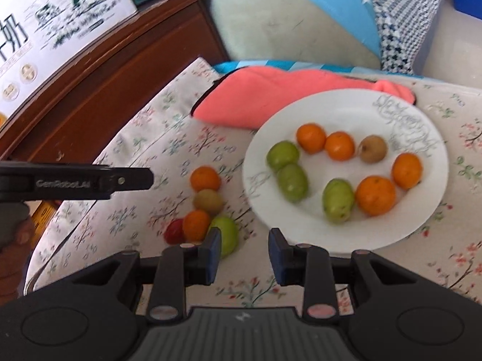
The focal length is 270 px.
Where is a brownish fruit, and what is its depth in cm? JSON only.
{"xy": [209, 201], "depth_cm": 25.9}
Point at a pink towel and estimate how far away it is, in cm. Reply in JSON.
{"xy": [282, 95], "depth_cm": 33.2}
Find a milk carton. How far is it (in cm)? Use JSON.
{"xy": [48, 30], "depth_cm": 30.7}
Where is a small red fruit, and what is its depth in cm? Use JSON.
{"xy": [174, 232], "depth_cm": 25.5}
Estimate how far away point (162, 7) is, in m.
0.382
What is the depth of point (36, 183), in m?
0.120
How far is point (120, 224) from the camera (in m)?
0.314
